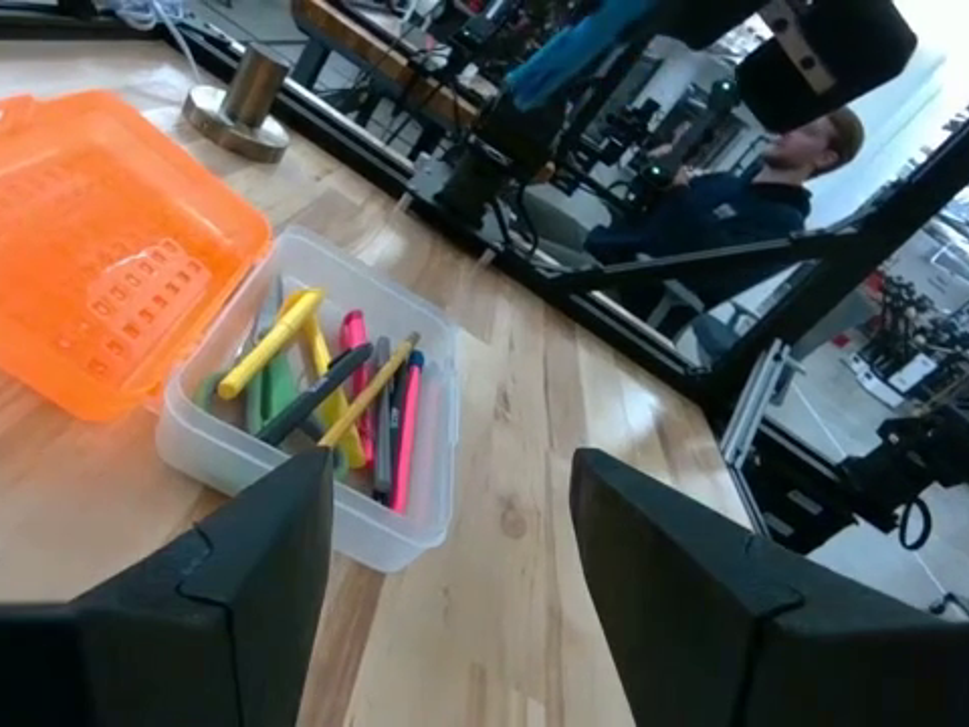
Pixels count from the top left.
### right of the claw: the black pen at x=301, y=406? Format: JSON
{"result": false}

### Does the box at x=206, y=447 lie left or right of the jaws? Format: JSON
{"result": "left"}

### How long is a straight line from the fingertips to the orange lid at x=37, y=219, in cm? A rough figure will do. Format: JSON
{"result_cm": 31}

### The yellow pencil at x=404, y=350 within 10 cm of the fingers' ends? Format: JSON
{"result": false}

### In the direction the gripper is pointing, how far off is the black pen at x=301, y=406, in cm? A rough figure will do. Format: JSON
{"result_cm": 19}

